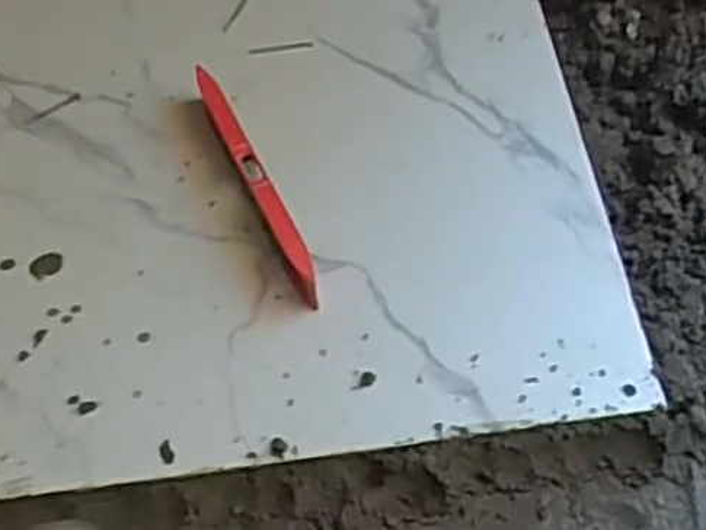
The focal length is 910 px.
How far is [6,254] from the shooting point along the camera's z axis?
694 mm

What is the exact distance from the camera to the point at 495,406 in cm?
60.3

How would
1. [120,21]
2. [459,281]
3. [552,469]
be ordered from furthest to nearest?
[120,21], [459,281], [552,469]

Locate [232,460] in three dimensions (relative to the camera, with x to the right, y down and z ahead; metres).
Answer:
(-0.078, 0.127, 0.598)

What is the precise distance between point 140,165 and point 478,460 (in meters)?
0.354

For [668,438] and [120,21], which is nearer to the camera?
[668,438]

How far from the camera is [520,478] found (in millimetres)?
585

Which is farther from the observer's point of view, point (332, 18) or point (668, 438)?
point (332, 18)

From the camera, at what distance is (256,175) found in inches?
26.59

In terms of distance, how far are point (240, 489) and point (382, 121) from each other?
31.9 centimetres

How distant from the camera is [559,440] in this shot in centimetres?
59.3

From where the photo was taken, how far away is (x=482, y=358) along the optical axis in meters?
0.623

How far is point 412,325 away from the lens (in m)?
0.639

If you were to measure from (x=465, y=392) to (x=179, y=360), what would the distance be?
0.649 feet

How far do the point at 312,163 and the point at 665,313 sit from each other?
292 millimetres

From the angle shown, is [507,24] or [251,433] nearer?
[251,433]

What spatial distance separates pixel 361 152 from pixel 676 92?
261 mm

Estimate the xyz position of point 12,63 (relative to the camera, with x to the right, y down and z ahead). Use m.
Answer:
(-0.295, -0.175, 0.805)

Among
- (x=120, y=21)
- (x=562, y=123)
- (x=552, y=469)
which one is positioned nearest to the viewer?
(x=552, y=469)

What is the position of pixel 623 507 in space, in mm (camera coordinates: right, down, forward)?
(171, 153, 571)

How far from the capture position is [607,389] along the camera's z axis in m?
0.604

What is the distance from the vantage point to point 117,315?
25.96 inches

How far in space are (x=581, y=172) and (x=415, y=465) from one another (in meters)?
0.270
